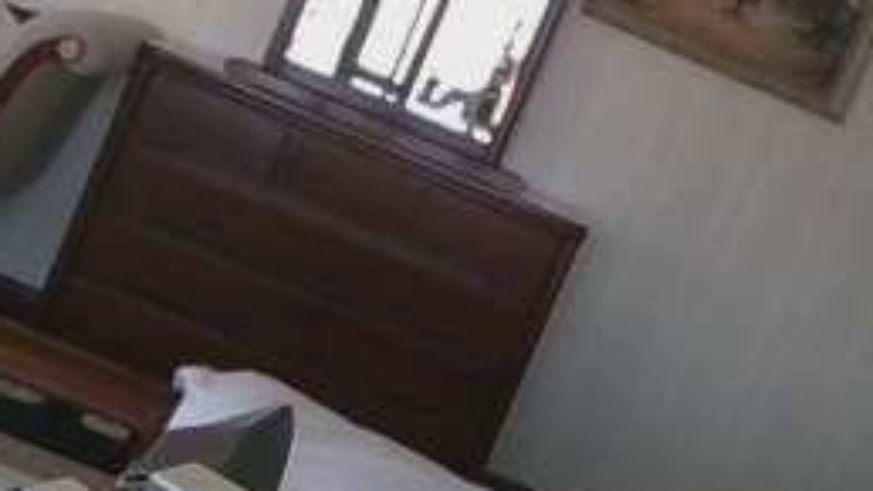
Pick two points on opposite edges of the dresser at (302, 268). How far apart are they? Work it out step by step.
Actual span ≈ 114.4 cm
Edges: (89, 177), (525, 363)
Span in the image = √((525 − 89)² + (363 − 177)²) = 474 px
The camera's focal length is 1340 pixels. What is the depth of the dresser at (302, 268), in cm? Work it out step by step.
Distance from the camera = focal length × actual span / span in the image = 1340 × 114.4 / 474 = 323.4 cm
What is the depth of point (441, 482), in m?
1.663
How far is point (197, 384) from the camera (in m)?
1.804
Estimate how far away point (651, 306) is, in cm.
379.3
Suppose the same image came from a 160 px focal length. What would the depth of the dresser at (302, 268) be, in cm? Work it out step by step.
Distance from the camera = focal length × actual span / span in the image = 160 × 114.4 / 474 = 38.6 cm
